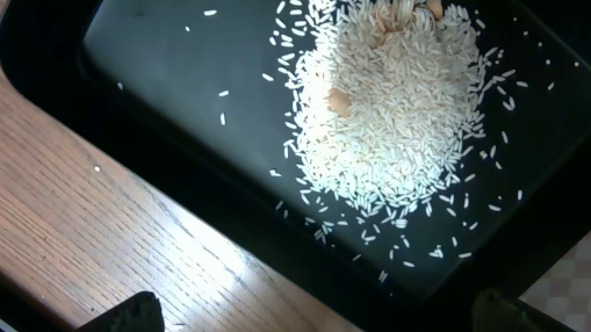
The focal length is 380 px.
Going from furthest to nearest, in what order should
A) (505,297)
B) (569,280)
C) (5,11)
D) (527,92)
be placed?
(569,280)
(527,92)
(5,11)
(505,297)

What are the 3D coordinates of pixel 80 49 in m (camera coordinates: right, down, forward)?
(-0.115, -0.063, 0.210)

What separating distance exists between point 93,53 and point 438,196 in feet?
0.68

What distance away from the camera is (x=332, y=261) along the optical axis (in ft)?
0.73

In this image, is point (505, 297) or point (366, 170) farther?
point (366, 170)

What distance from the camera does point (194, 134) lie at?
21.7cm

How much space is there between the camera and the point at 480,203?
210 mm

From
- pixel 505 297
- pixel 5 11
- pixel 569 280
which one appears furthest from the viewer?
pixel 569 280

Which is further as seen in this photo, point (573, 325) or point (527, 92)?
point (573, 325)

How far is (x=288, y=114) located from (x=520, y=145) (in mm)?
128

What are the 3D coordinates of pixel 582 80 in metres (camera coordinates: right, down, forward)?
(0.149, -0.045, 0.188)

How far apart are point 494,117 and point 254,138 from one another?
131 millimetres

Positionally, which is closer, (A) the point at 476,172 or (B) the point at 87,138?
(B) the point at 87,138

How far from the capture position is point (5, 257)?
25.3cm

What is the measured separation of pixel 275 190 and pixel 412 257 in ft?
0.30

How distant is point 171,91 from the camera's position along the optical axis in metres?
0.21

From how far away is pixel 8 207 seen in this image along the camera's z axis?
24.4 cm

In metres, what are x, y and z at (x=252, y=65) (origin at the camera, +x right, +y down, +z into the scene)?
(-0.022, -0.053, 0.203)

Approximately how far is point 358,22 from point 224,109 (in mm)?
84

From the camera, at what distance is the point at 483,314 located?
0.09 m

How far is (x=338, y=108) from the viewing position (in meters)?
0.20

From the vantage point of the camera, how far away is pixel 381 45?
0.629ft

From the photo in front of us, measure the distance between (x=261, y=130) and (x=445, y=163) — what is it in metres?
0.10
